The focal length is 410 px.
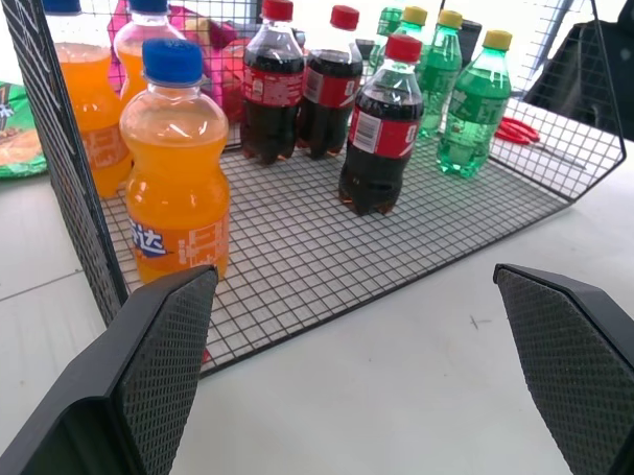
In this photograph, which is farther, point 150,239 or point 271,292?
point 271,292

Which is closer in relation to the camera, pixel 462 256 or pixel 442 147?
pixel 462 256

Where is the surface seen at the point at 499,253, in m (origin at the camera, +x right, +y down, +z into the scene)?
(0.167, 0.014, 0.373)

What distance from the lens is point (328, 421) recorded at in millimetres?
219

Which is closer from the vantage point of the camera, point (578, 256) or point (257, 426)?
point (257, 426)

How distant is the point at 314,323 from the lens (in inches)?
10.71

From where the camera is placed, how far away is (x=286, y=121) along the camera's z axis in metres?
0.406

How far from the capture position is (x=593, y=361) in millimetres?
68

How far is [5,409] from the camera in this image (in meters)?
0.201

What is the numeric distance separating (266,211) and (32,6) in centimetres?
23.9

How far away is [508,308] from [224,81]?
1.500 ft

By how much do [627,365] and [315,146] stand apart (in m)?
0.420

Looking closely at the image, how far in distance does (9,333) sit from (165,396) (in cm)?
22.3

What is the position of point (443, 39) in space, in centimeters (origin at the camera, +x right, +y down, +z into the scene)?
(15.3, -24.2, 49.6)

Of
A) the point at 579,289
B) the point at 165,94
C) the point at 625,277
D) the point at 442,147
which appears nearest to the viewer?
the point at 579,289

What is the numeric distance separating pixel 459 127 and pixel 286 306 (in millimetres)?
299

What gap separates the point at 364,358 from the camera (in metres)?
0.256

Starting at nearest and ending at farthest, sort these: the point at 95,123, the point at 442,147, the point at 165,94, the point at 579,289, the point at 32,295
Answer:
the point at 579,289 < the point at 165,94 < the point at 32,295 < the point at 95,123 < the point at 442,147

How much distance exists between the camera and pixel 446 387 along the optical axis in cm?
24.7

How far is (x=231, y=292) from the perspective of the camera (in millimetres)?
286

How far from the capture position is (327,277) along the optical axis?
1.027 feet

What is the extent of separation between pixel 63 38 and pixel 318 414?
296 millimetres

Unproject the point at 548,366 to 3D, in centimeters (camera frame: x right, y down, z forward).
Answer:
(4.6, 2.6, 8.1)
